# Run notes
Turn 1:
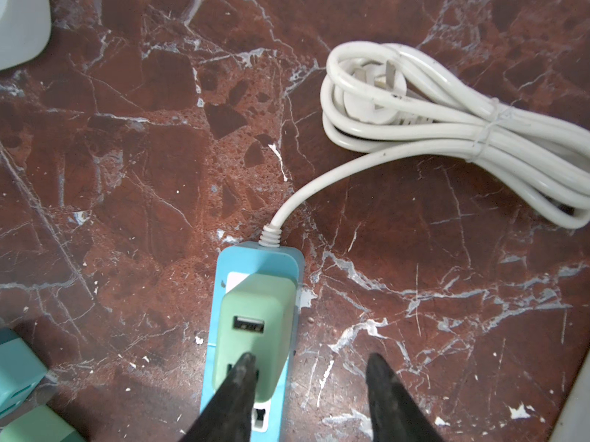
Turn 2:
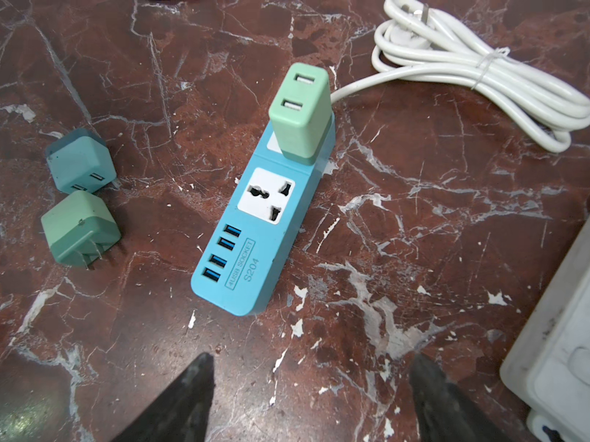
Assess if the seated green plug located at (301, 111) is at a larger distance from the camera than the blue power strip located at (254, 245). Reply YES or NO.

NO

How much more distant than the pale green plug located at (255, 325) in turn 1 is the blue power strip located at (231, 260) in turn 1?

4.8 cm

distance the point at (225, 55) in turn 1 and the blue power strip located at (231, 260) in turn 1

13.8 cm

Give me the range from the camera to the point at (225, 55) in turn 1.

18.3 cm

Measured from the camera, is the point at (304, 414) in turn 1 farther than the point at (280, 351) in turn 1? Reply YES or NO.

YES

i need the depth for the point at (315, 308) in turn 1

17.2 cm

